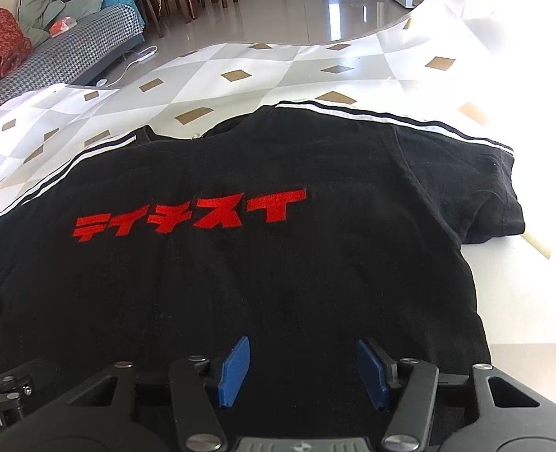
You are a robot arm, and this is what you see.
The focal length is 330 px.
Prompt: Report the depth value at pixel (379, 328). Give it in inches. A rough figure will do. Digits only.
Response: 7

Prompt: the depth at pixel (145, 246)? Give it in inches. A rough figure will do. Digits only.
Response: 10

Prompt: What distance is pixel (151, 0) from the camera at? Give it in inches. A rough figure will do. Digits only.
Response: 74

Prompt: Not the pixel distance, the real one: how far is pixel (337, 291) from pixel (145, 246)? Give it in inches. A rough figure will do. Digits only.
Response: 6

